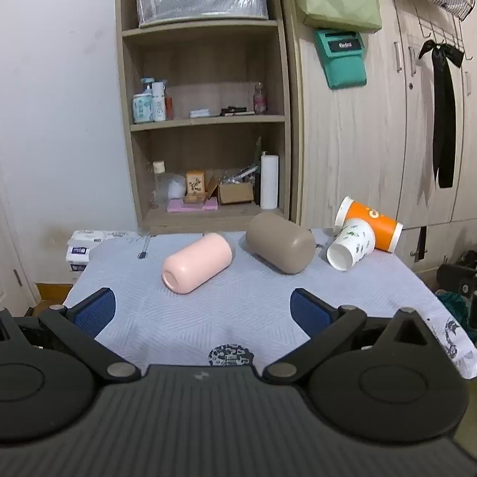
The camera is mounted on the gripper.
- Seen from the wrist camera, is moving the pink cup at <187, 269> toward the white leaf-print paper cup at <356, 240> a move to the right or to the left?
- Right.
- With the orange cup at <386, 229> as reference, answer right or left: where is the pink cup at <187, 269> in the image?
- Left.
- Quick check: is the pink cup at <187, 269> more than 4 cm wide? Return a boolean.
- True
